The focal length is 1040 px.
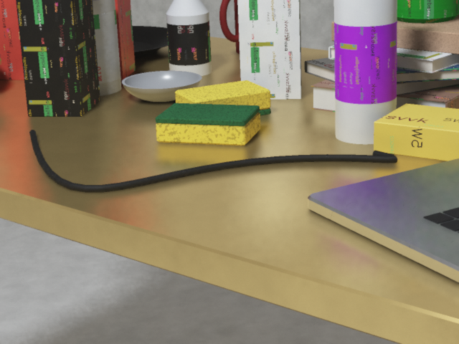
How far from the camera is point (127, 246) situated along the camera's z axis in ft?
2.739

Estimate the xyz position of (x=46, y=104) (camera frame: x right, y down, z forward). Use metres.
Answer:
(-0.204, -0.075, 1.160)

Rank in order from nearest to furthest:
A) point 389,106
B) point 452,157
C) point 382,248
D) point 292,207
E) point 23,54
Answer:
point 382,248, point 292,207, point 452,157, point 389,106, point 23,54

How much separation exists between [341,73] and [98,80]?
1.097ft

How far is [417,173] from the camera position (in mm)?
884

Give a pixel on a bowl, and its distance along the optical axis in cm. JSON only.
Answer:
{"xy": [160, 82], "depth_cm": 125.9}

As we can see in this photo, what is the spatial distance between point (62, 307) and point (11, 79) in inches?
41.79

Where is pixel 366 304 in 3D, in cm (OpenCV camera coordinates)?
(9.1, 8.8, 68.9)

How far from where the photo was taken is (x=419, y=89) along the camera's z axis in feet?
3.591

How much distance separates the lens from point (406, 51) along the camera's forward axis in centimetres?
111.1

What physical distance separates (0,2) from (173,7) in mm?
220

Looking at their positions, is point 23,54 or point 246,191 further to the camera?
point 23,54

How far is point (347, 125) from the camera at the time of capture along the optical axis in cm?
101.5

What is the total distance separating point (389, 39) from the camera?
0.988 metres

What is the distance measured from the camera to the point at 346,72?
0.999 m

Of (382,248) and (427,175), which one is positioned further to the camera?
(427,175)

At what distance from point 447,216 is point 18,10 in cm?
56.5

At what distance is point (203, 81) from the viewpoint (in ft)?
4.268
